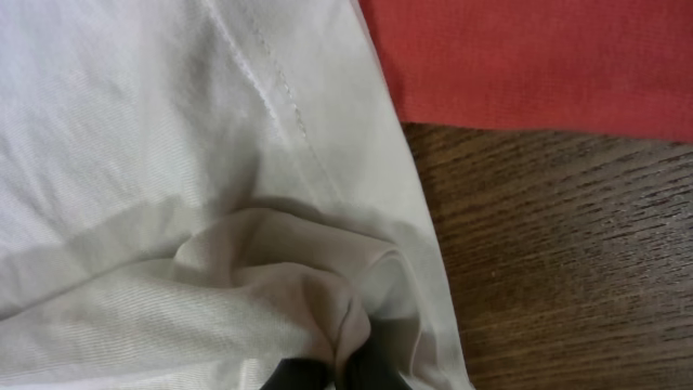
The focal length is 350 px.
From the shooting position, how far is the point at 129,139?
9.9 cm

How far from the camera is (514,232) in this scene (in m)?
0.082

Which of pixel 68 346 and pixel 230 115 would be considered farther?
pixel 68 346

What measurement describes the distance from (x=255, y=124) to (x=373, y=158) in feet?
0.099

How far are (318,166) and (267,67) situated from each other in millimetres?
26

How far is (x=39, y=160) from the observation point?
10.7 centimetres

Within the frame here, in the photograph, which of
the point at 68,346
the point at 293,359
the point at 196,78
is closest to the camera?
the point at 293,359

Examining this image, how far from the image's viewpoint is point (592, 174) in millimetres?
75

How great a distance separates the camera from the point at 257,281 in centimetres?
9.2

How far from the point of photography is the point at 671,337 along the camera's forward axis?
0.082m

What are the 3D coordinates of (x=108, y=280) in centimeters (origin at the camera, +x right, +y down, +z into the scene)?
(-7.5, 2.7, 11.1)

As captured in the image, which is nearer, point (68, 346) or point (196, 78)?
point (196, 78)

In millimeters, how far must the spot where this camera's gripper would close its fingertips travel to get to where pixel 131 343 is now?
68

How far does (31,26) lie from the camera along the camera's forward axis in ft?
0.304

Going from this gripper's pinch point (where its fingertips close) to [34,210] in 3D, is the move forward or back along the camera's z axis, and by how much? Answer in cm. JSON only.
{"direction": "forward", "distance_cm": 1.9}

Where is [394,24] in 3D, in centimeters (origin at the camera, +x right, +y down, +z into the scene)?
(1.1, -3.5, 7.2)

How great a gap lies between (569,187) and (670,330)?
4.3 centimetres

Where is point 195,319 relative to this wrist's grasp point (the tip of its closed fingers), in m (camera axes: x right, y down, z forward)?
(-0.041, 0.000, 0.003)

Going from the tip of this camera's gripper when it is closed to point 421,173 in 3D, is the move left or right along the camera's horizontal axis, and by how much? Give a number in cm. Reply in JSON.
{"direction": "right", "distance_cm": 1.9}

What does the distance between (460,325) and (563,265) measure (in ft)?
0.096

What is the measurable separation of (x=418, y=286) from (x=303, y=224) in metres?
0.034

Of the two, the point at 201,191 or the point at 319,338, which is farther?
the point at 201,191

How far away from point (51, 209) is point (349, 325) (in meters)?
0.104

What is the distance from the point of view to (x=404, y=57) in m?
0.074

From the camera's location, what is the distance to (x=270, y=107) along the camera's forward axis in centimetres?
8.4

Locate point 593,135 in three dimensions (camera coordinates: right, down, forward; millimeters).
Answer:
(52, -12, 73)

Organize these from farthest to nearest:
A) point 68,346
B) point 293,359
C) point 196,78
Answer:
point 68,346, point 196,78, point 293,359
